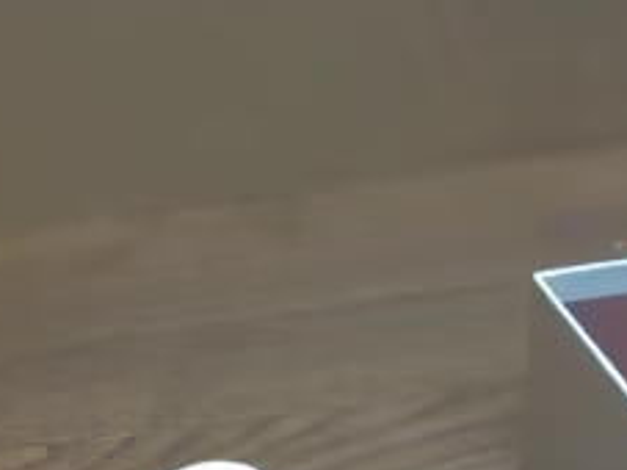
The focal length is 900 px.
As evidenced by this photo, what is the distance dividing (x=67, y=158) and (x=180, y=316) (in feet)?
0.543

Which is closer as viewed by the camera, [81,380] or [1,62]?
[81,380]

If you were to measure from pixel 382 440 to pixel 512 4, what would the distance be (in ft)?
1.052

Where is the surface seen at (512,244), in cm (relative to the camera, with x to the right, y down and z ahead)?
(10.3, 0.7, 51.4)

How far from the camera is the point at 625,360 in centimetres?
31.8

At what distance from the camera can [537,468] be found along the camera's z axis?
0.323 metres

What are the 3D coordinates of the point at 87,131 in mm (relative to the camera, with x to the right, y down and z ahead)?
(-147, -67, 574)

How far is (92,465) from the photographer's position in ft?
1.207

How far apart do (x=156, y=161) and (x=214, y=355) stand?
19.2cm

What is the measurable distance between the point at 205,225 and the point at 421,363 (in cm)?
20.5

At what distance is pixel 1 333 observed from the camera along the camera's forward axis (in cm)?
47.4

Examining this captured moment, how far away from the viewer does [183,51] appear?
0.564 meters

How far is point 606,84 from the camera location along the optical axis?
62.1 centimetres

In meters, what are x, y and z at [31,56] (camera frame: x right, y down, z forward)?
(-0.175, -0.111, 0.549)

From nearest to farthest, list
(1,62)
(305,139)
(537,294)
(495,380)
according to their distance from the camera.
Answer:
(537,294) < (495,380) < (1,62) < (305,139)

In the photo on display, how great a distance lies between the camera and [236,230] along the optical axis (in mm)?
562

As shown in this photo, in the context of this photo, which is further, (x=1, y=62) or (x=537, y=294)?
(x=1, y=62)

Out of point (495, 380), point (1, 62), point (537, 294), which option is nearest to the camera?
point (537, 294)

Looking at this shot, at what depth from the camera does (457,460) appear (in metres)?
0.359

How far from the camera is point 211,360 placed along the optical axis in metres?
0.435

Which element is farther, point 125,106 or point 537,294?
point 125,106

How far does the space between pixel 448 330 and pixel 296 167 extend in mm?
203

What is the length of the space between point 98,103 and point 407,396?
0.289 metres
